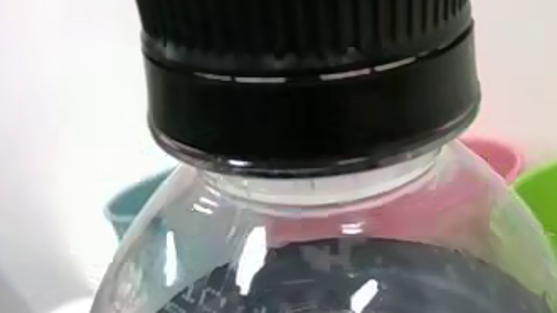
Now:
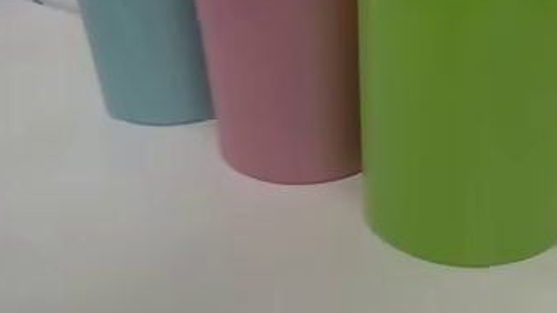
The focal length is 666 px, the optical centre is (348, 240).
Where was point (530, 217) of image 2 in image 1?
out of view
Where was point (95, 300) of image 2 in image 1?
out of view
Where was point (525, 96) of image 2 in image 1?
out of view
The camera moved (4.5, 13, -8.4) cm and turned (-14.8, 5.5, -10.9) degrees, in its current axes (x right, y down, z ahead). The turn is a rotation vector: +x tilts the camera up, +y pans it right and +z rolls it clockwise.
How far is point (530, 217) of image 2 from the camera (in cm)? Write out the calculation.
Same point in image 1: out of view, so can't triangulate
Depth by eye ≈ 43.2 cm
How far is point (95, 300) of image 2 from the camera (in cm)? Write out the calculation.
Same point in image 1: out of view, so can't triangulate
Depth by eye ≈ 42.3 cm
